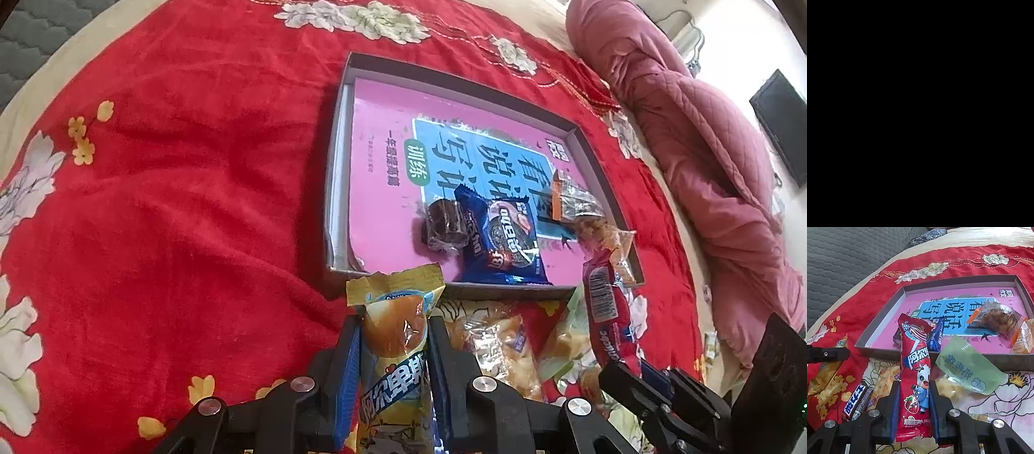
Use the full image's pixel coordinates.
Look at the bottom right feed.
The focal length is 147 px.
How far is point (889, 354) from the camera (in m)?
0.221
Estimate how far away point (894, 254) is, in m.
0.998
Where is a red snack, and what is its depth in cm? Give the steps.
Pixel: (915, 371)
Edge pixels: (899, 377), (929, 378)
Size in the image = sqrt((929 - 899)^2 + (378 - 377)^2) = 30 px
Actual size ≈ 2.3 cm
Distance from the camera = focal length * actual size / size in the image = 147 * 2.3 / 30 = 11.3 cm
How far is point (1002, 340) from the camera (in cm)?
18.4
